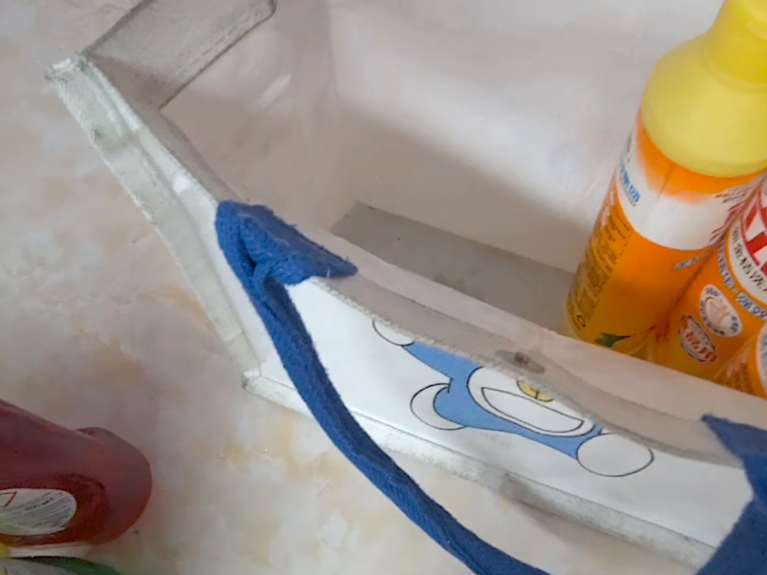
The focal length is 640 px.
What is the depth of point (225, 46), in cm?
22.2
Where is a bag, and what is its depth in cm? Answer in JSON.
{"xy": [356, 107], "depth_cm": 36.0}
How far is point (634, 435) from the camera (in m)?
0.16
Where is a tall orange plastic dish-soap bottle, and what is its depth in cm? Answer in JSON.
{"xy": [719, 107], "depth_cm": 22.0}
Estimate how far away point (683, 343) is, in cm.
33.3
